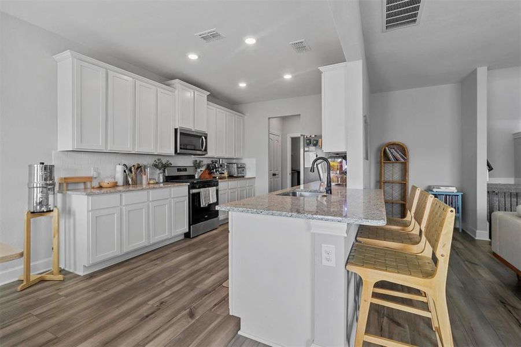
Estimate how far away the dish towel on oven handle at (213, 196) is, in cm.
444.9
